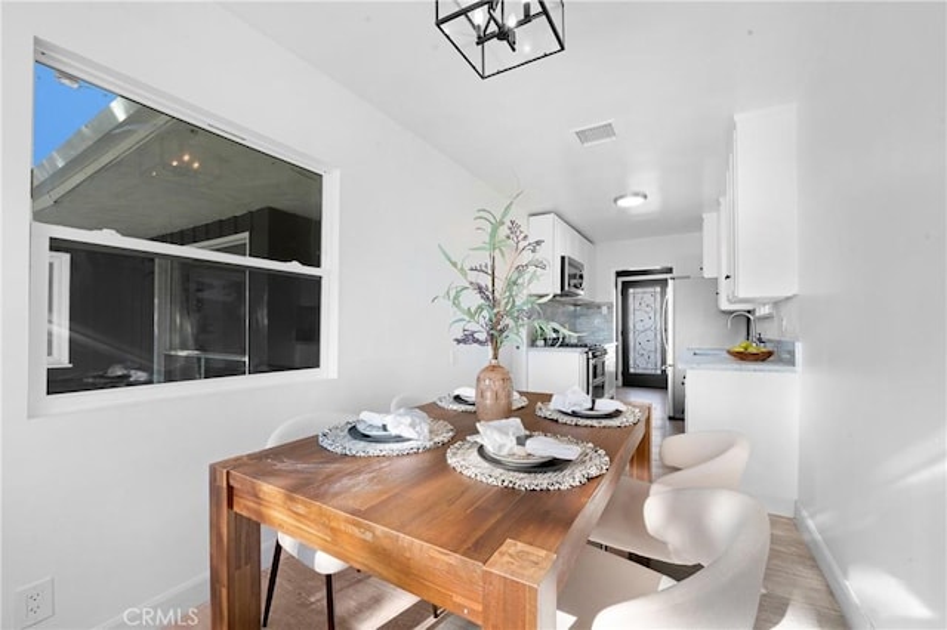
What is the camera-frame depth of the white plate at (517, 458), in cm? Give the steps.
Edge pixels: (478, 449), (552, 462)
True size across the view ≈ 19.5 cm
Size in the image = √((552 - 478)² + (462 - 449)²) = 75 px
Focal length ≈ 410 px
Depth = focal length × true size / size in the image = 410 × 19.5 / 75 = 106.6 cm
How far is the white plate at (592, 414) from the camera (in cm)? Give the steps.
Edge pixels: (561, 412), (623, 412)
True size across the view ≈ 24.4 cm
Size in the image = 623 - 561 = 62 px
Depth = focal length × true size / size in the image = 410 × 24.4 / 62 = 161.4 cm
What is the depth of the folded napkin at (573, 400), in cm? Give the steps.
Edge pixels: (549, 403), (590, 398)
True size across the view ≈ 17.4 cm
Size in the image = √((590 - 549)² + (403 - 398)²) = 41 px
Depth = focal length × true size / size in the image = 410 × 17.4 / 41 = 174.0 cm
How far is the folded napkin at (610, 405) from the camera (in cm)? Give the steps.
Edge pixels: (594, 405), (626, 406)
True size across the view ≈ 13.1 cm
Size in the image = √((626 - 594)² + (406 - 405)²) = 32 px
Depth = focal length × true size / size in the image = 410 × 13.1 / 32 = 167.8 cm
